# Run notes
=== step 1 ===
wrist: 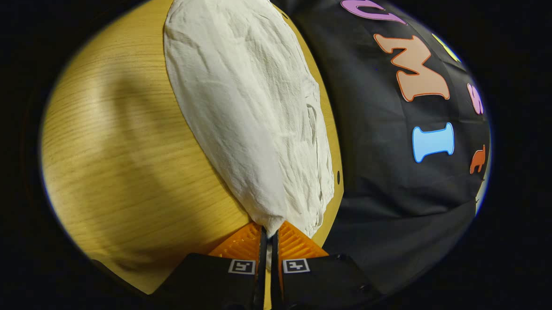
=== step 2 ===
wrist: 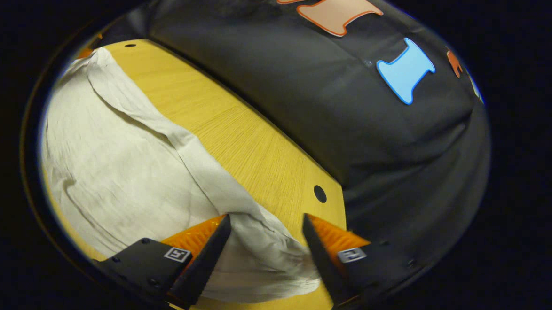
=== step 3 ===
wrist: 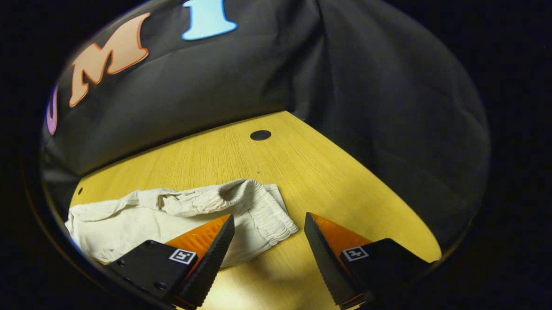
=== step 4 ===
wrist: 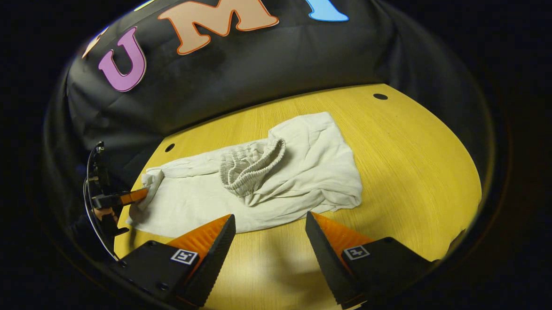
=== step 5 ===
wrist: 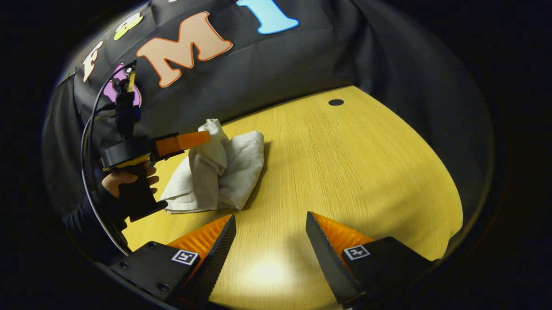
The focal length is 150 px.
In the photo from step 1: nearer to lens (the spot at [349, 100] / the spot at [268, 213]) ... spot at [268, 213]
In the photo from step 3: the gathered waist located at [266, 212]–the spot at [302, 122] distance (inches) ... 14.1
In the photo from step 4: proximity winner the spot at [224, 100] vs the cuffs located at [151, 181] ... cuffs located at [151, 181]
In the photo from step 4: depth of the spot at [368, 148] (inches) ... 10.8
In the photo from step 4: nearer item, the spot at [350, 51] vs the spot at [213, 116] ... spot at [350, 51]
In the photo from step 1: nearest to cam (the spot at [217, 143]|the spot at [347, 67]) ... spot at [217, 143]
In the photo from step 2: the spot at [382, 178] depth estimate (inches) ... 19.6
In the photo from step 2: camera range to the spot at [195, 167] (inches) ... 6.6
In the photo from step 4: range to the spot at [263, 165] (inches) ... 9.5
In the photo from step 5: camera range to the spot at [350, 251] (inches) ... 2.7
